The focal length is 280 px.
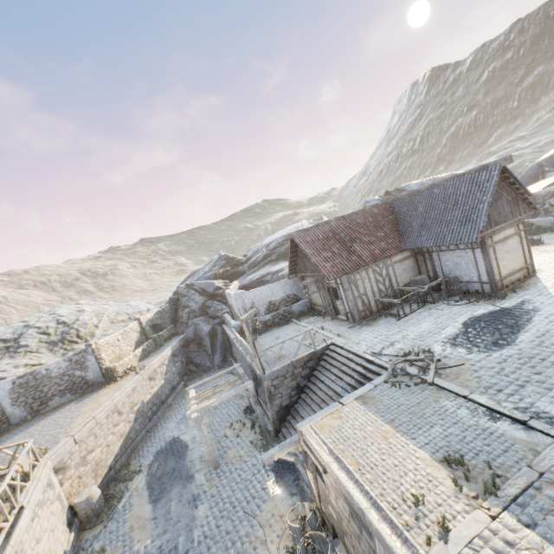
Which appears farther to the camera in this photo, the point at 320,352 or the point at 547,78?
the point at 547,78

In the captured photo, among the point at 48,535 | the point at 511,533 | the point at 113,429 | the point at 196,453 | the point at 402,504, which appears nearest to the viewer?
the point at 511,533

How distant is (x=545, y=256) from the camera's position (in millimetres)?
16078

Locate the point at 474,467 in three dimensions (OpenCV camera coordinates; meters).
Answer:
(4.23, 4.09, 5.93)

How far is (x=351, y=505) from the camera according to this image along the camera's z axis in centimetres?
690

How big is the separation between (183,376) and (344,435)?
65.0 ft

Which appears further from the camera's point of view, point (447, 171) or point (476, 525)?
point (447, 171)

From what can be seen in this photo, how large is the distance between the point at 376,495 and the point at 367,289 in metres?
11.0

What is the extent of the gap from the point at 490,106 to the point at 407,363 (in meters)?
99.8

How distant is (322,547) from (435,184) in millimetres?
17068

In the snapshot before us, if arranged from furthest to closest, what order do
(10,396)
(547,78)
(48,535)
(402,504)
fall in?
1. (547,78)
2. (10,396)
3. (48,535)
4. (402,504)

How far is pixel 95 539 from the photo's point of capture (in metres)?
11.4

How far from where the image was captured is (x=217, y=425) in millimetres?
16453

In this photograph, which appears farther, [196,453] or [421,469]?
[196,453]

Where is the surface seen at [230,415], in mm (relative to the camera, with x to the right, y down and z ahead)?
(-2837, 8511, 16969)

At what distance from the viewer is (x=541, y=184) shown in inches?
974

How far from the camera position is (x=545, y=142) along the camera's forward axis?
4784 cm

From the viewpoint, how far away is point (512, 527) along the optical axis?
15.5 feet

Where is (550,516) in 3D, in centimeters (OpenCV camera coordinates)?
(465, 407, 471)

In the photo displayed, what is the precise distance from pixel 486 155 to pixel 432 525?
73.5 metres

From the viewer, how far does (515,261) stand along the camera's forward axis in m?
13.7

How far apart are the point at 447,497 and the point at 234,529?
8.02 m

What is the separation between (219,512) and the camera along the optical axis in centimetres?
1073
